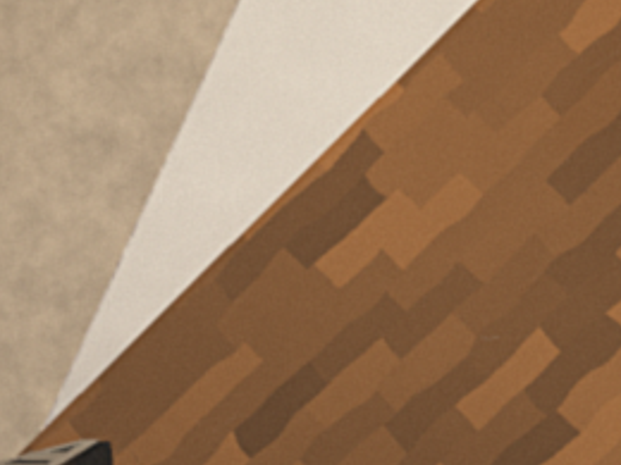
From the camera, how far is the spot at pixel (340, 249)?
approx. 0.213 m
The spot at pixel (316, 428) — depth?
approx. 0.214 m
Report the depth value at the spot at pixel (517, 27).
approx. 0.200 m
